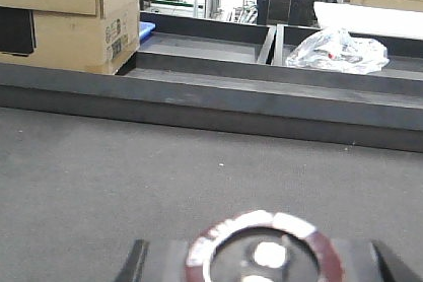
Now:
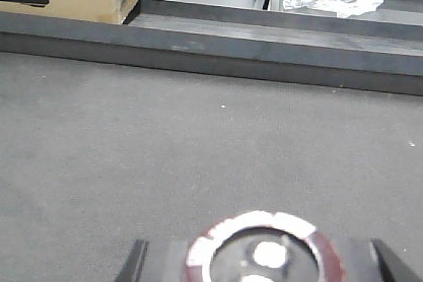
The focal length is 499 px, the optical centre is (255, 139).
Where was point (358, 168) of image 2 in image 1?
[381, 238]
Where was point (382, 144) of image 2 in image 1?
[407, 209]
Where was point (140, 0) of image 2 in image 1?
[135, 54]
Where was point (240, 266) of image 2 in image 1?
moved
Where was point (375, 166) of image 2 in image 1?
[401, 236]
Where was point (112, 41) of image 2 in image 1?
[100, 92]
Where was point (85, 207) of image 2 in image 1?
out of view
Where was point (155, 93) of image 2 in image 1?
[145, 150]
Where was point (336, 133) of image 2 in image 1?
[351, 196]
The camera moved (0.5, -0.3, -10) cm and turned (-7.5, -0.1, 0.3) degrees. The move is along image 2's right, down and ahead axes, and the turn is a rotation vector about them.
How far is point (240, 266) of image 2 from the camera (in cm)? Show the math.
Match in image 1: it moved, so can't triangulate
Depth ~ 9.0 cm
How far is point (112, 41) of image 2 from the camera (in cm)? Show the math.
Match in image 1: (100, 92)
Lens distortion: small
With the camera's turn undone = (100, 92) rotated by (7.5, 0.1, -0.3) degrees = (97, 26)
Shift in x = 97 - 112 = -15 px
Pixels from centre = 97 - 255 = -158 px
Depth = (focal length * move right - pixels from centre * move ahead) / shift = (499 * 0.5 - (-158) * (-10)) / (-15) = (249.5 - 1580) / (-15) = -1330.5 / (-15) = 88.7 cm
